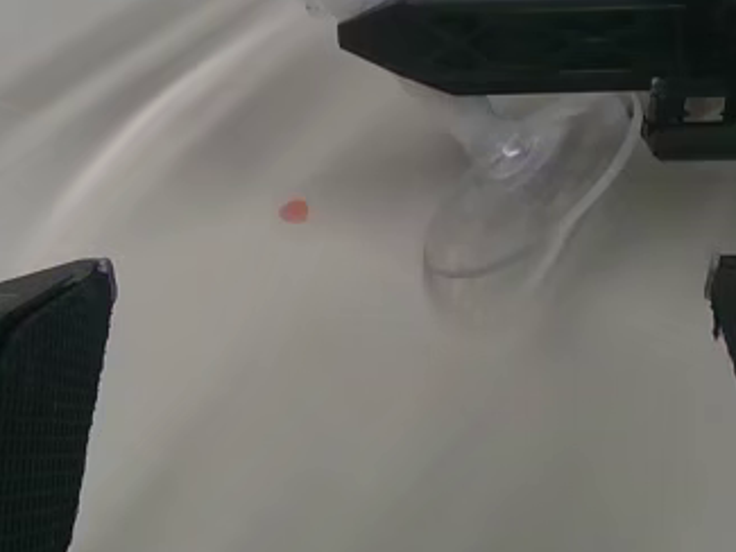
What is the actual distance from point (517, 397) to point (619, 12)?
95 mm

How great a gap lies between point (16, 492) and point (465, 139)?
0.591ft

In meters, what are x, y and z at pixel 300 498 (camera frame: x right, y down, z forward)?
(-0.015, 0.050, 0.204)

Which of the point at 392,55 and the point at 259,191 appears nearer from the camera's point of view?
the point at 392,55

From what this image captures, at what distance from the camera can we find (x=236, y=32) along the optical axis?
0.34m

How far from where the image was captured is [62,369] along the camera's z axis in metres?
0.09

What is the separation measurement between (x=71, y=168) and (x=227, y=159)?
0.05 m

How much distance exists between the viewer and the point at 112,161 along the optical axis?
0.938ft

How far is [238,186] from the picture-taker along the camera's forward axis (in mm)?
277

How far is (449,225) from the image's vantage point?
0.863 ft

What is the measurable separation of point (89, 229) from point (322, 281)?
0.07 metres

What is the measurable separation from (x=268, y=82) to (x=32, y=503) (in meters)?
0.25

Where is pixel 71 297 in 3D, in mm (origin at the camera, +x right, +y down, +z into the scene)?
(-30, 2, 90)

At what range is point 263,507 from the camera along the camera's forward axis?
202 mm

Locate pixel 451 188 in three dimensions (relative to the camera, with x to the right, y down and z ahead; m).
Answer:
(0.025, -0.027, 0.273)

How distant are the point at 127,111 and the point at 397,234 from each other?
0.11 metres

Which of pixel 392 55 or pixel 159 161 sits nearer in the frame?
pixel 392 55

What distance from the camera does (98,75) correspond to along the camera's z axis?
1.047 feet

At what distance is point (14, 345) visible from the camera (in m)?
0.07

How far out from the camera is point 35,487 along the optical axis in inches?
3.09
